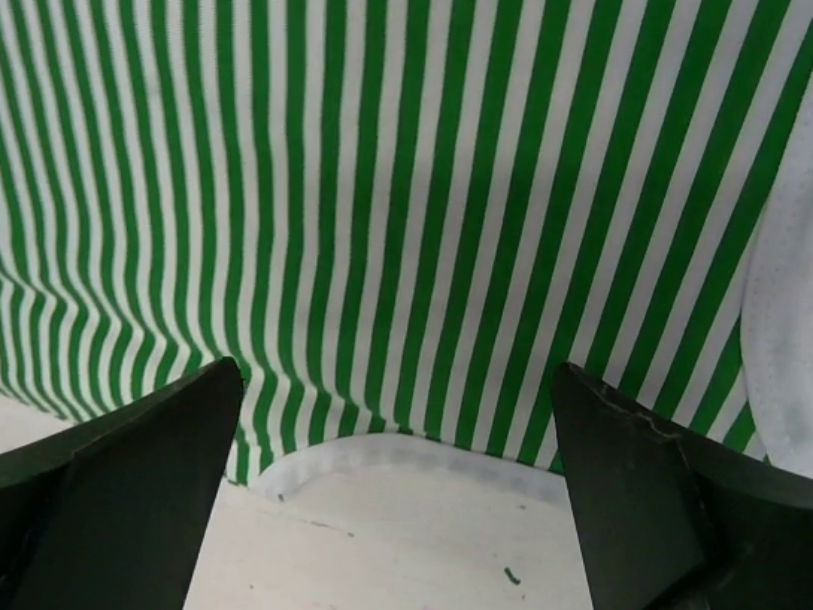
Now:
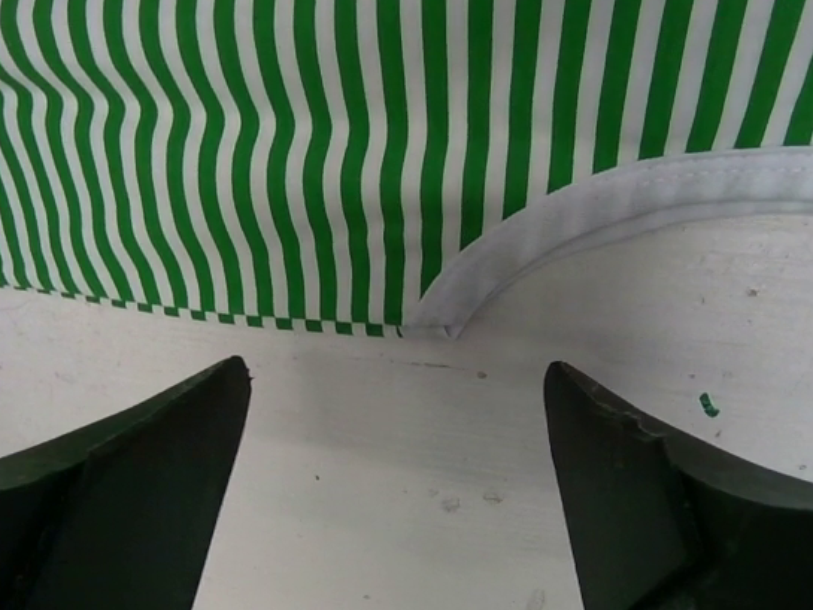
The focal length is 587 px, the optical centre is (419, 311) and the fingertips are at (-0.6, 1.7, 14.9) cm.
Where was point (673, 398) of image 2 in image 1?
[484, 569]
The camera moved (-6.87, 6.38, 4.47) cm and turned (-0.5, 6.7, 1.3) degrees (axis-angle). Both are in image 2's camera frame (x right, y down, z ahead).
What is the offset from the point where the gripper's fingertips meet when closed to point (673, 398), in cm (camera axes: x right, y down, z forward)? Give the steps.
Match in image 1: (484, 569)
Lens distortion: small
Corrected for the turn = (484, 569) rotated by (0.5, -6.7, -1.3) degrees = (421, 560)
Disparity in x = 421 - 673 = -252 px
Pixels from centre = 421 - 419 = 2 px
Depth = (focal length · move right - pixels from centre · move ahead) / disparity = (587 · (-6.87) - 2 · 4.47) / (-252) = (-4032.69 - 8.94) / (-252) = -4041.63 / (-252) = 16.0 cm
Right of the camera = (x - centre x) · depth / focal length = (673 - 419) · 16.0 / 587 = 6.9 cm
Down from the camera = (y - centre y) · depth / focal length = (398 - 311) · 16.0 / 587 = 2.4 cm
Offset = (right, down, depth) - fingertips = (6.9, 2.4, 16.0) - (-0.6, 1.7, 14.9) = (7.5, 0.7, 1.1) cm
Between the fingers? no
